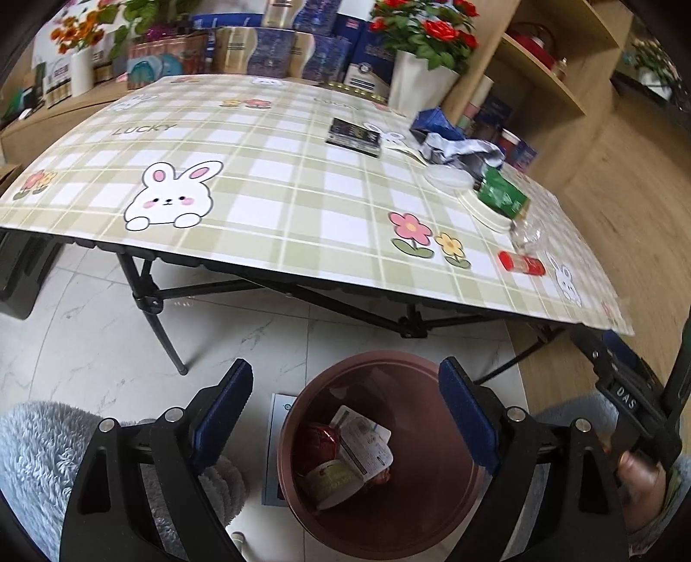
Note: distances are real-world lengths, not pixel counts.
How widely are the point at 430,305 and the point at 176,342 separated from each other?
2.001 ft

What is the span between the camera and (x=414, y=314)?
1.305 ft

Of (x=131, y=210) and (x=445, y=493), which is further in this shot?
(x=445, y=493)

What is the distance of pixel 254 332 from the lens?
2.091 ft

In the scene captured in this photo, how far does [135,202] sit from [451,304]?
9.88 inches

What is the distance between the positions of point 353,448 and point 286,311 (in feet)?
1.361

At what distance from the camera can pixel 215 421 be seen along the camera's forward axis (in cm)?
6.9

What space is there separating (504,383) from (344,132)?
2.966 feet

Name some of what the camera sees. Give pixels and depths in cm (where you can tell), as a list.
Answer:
- brown trash bin [436,483]: 29.3 cm
- fluffy rug [39,453]

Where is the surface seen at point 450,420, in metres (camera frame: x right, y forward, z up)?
(0.153, 0.326, -0.192)

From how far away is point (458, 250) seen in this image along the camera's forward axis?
225 mm

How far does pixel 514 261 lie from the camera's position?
23.8 cm

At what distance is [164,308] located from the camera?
23.11 inches

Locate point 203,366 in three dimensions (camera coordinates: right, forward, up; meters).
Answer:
(-0.329, 0.542, -0.185)

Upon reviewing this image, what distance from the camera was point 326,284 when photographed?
0.163 meters

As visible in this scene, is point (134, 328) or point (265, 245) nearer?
point (265, 245)

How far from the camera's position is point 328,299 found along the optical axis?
308 mm

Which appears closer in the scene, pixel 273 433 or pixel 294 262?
pixel 294 262
